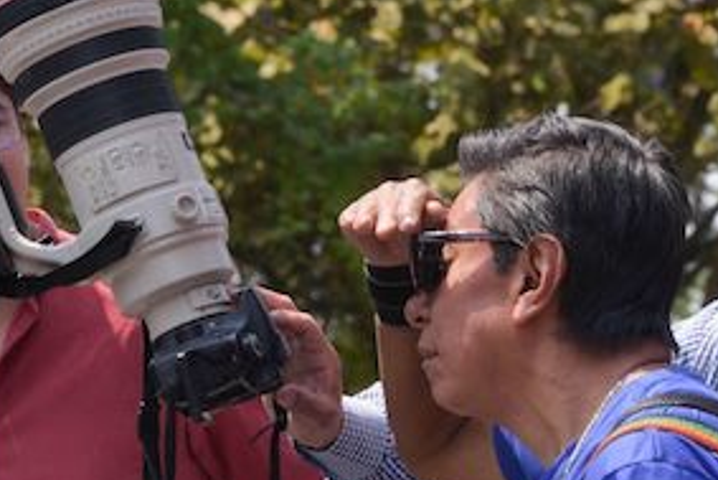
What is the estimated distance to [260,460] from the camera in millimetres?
7318

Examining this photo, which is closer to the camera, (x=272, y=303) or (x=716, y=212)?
(x=272, y=303)

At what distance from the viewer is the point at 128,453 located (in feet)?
23.6

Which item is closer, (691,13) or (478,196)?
(478,196)

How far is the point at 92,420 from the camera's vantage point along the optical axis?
284 inches

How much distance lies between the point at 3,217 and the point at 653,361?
1009 mm

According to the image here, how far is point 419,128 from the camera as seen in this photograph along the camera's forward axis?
2883cm

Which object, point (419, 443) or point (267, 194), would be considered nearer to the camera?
point (419, 443)

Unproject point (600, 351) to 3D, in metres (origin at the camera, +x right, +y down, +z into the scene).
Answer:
(0.24, 0.11, 5.86)

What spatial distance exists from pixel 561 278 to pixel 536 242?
0.23ft

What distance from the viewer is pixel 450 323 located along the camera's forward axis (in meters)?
6.05

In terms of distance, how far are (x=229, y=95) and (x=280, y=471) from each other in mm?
19030

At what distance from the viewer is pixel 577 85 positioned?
28.6 meters

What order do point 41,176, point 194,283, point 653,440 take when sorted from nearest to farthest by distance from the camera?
1. point 653,440
2. point 194,283
3. point 41,176

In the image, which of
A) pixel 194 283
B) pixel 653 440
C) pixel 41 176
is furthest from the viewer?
pixel 41 176

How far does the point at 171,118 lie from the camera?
6.57 meters

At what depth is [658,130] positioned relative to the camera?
28894 mm

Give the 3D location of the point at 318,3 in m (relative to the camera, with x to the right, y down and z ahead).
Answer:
(-0.20, -1.18, 29.75)

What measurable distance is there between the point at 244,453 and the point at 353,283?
880 inches

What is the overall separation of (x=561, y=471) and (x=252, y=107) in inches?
811

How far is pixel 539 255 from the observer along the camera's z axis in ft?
19.4

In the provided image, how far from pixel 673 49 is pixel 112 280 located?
844 inches

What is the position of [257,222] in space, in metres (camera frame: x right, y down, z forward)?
(-0.49, -0.09, 28.85)
